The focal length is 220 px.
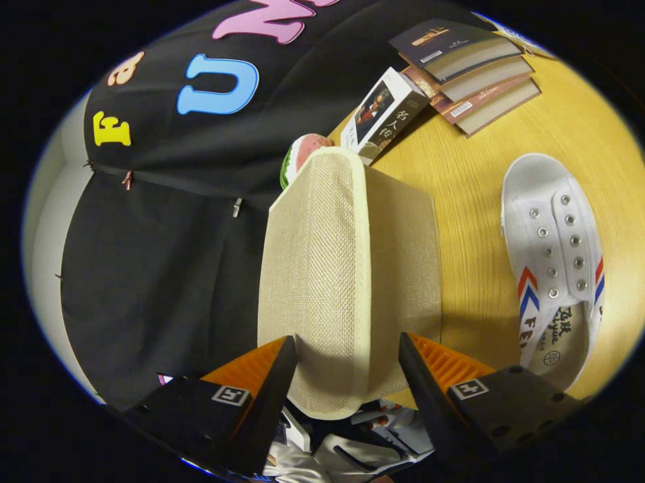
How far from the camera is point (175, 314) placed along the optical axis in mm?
811

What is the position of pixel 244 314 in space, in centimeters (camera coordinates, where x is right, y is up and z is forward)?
(-37.3, -38.4, 94.0)

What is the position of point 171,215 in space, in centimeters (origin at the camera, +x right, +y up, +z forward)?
(-77.4, 15.7, 92.8)

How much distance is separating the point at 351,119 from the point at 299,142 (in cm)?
17.6

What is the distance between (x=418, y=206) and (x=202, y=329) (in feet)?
3.410

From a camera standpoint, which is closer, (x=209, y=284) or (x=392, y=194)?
(x=392, y=194)

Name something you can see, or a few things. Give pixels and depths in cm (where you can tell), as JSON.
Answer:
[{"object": "small book", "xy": [384, 114], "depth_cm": 31.4}, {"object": "watermelon-slice toy", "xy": [304, 157]}, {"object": "wooden table", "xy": [469, 200], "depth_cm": 22.9}]

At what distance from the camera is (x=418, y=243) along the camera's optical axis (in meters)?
0.225

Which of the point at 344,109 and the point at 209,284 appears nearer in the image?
the point at 344,109

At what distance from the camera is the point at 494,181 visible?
197mm

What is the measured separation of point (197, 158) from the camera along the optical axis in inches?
33.93

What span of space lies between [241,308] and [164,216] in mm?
663

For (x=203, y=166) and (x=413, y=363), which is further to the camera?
(x=203, y=166)

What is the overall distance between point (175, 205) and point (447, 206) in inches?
46.18

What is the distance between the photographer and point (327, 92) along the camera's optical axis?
57.8 cm

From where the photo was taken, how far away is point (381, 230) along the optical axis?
0.628 ft

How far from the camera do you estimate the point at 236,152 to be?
2.797 feet

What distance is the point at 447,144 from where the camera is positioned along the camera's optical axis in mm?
270
